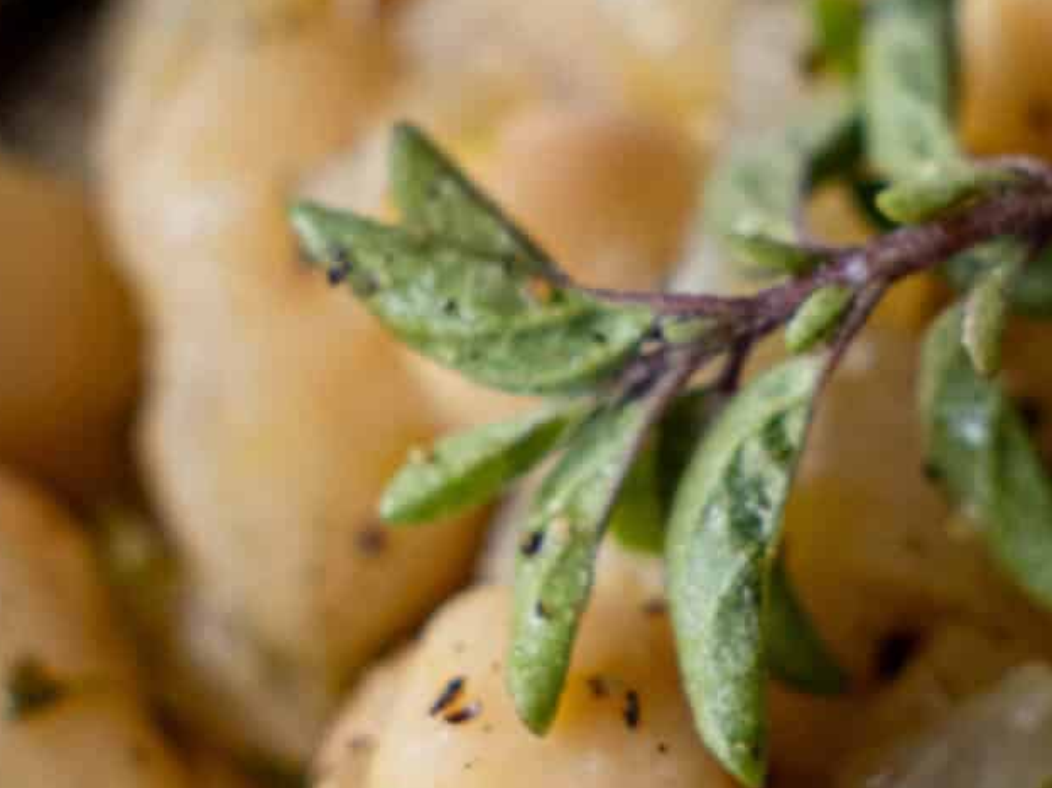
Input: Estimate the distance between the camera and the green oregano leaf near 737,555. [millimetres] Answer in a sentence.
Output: Relative to the camera, the green oregano leaf near 737,555 sits at a depth of 184 millimetres.
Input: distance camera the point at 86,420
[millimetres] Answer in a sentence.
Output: The camera depth at the point at 86,420 is 220 millimetres.
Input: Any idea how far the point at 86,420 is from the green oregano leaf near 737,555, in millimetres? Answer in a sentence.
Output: The estimated distance from the green oregano leaf near 737,555 to the point at 86,420 is 42 millimetres.
